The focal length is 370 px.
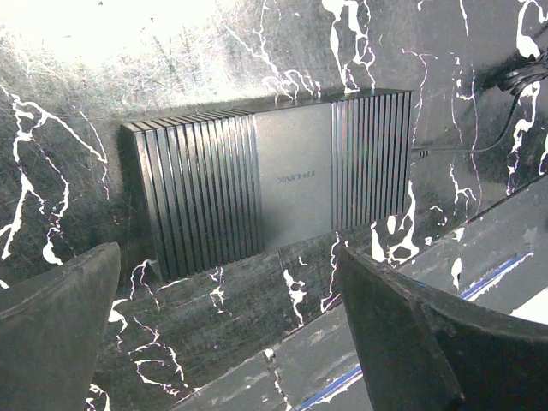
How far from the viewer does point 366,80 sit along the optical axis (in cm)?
20.9

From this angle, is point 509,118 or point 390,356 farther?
point 509,118

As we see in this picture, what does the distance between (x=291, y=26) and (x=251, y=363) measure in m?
0.191

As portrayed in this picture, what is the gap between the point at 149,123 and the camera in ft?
0.472

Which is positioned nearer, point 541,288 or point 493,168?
point 493,168

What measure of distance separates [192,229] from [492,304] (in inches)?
11.92

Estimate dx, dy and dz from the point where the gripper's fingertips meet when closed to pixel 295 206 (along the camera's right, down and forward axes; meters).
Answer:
(0.029, -0.019, 0.029)

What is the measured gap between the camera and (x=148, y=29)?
0.147 meters

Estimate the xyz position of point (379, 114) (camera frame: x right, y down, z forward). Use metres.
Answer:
(0.050, -0.044, 0.185)

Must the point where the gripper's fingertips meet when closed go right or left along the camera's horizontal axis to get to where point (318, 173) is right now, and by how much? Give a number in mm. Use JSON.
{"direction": "right", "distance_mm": 39}

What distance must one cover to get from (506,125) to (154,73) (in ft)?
0.816

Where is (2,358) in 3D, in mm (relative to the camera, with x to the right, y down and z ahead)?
(-55, 31, 68)

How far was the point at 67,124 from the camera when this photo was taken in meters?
0.141

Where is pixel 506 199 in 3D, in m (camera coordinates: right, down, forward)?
(0.180, -0.005, 0.309)

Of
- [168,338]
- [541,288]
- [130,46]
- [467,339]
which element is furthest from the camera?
[541,288]

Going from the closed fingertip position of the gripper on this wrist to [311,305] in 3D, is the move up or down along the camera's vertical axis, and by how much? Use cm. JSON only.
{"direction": "down", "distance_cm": 4.4}

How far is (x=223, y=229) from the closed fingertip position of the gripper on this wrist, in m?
0.016

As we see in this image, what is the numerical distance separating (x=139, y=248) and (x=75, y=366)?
74 mm

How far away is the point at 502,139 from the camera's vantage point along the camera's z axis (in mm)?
283

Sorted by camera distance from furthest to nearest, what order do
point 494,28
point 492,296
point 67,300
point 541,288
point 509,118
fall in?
point 541,288 > point 492,296 > point 509,118 > point 494,28 > point 67,300

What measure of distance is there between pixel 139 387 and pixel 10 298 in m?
0.135

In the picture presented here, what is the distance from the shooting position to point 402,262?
0.885ft

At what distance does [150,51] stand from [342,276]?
121mm

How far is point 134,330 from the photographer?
0.596 feet

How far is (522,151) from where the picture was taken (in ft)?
0.982

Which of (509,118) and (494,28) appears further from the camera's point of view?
(509,118)

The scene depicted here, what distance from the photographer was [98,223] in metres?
0.158
